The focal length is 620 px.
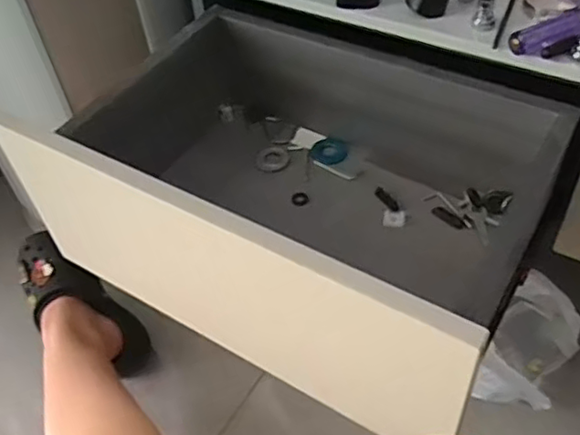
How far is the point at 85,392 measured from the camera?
0.709 metres

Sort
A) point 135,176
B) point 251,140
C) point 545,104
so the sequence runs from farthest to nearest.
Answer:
point 251,140 → point 545,104 → point 135,176

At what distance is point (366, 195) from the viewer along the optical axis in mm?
721

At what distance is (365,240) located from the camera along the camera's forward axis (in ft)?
2.293

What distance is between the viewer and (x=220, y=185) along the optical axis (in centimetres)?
75.3

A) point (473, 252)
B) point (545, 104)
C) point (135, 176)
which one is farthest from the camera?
point (473, 252)

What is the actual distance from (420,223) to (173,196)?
0.311m

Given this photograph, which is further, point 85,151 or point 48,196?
point 48,196

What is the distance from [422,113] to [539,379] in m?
0.425

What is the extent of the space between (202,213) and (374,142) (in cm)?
33.0

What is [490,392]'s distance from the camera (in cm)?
81.5

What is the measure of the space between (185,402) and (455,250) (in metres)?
0.431

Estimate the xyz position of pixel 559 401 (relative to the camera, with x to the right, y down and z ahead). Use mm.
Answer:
(369, 252, 846)

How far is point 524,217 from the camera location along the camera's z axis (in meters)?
0.649

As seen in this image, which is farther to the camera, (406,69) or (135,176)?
(406,69)

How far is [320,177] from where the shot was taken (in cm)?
74.6

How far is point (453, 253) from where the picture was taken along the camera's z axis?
0.676 metres

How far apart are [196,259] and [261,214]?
0.091 meters

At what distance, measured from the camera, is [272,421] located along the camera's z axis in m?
0.814

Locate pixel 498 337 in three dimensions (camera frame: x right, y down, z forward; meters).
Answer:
(0.290, 0.167, 0.861)

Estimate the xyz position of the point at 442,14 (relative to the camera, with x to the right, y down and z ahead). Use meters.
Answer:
(0.149, -0.199, 0.605)

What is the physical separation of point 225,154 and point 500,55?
36.0 cm

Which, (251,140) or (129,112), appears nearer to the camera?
(129,112)
